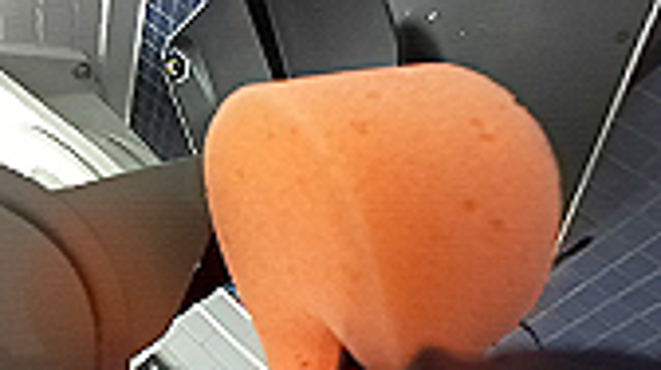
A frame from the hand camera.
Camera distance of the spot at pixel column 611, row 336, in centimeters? 63.9 centimetres
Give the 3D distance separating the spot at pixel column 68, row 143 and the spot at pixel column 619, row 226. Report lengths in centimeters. 100.4 centimetres
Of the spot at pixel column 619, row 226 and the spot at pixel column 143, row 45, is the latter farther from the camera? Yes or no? Yes
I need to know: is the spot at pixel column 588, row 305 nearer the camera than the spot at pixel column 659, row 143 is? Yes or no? No
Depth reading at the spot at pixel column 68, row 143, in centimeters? 66.4 centimetres
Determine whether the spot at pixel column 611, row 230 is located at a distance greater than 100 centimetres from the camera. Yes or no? No
